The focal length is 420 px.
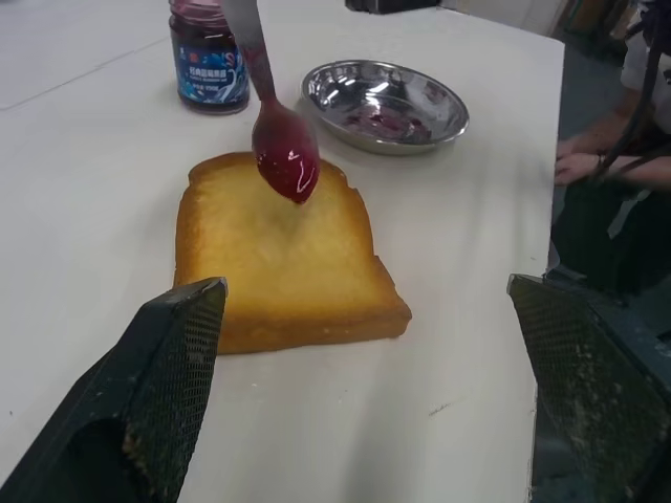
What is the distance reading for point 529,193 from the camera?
314 millimetres

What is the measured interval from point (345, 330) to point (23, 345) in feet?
0.472

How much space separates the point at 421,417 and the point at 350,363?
0.041 metres

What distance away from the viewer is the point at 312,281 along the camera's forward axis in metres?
0.198

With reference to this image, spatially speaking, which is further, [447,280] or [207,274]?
[447,280]

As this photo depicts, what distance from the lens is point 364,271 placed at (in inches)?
8.14

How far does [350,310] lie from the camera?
19.1 centimetres

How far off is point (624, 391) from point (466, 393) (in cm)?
14.2

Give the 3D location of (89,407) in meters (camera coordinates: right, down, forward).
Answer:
(-0.034, 0.021, 0.057)

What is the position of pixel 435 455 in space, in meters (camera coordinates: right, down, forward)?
(0.044, 0.085, 0.175)

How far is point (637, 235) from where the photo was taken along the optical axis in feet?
2.816

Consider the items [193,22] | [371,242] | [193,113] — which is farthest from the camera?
[193,113]

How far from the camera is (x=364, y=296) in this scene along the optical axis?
19.7cm

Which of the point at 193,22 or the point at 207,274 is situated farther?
the point at 193,22

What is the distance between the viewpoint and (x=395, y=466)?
17.0 cm

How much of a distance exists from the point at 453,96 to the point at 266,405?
0.956ft

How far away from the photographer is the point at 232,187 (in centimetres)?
23.6

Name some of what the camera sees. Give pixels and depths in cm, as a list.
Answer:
- small jam jar (207, 58): 28.6 cm
- round steel dish (386, 104): 36.1 cm
